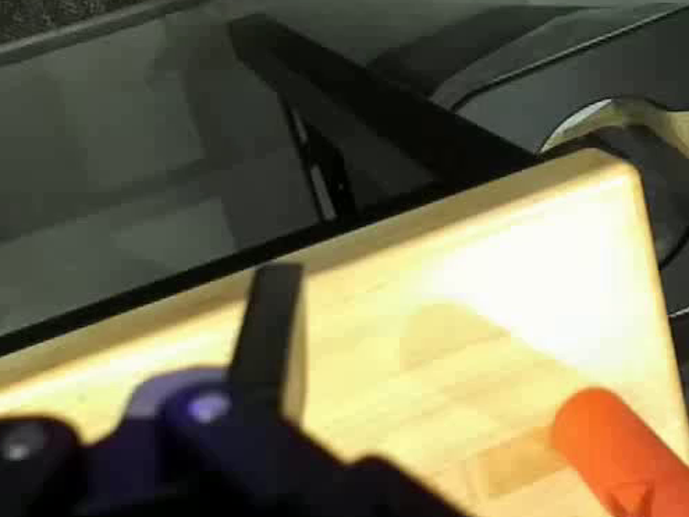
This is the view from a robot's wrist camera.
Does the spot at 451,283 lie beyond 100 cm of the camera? no
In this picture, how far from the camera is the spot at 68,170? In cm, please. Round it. about 140 cm
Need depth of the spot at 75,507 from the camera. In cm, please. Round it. about 11 cm
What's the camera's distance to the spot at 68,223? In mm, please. about 1425 mm
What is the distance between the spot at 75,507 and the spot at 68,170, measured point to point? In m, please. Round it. about 1.35 m
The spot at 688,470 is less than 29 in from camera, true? yes
